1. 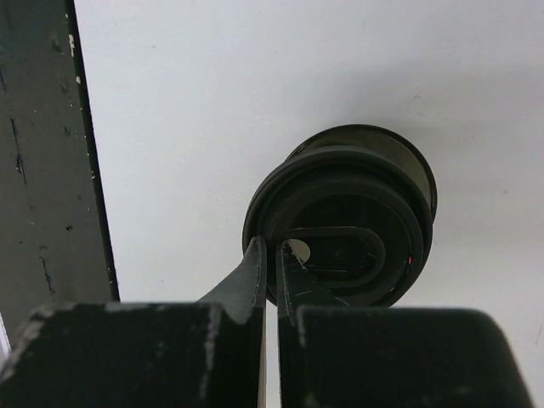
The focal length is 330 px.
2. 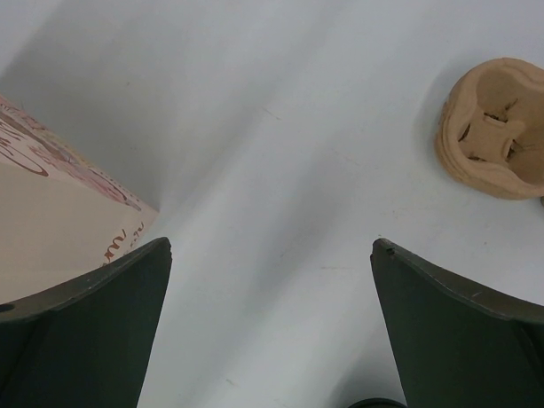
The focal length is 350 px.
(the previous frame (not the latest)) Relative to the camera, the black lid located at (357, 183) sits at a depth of 135 millimetres.
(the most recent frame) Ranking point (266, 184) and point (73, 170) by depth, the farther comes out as point (266, 184).
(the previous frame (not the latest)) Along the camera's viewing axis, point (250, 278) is 95 millimetres out.
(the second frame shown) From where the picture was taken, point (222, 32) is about 347 millimetres away.
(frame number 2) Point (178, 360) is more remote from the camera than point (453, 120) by 42 millimetres.
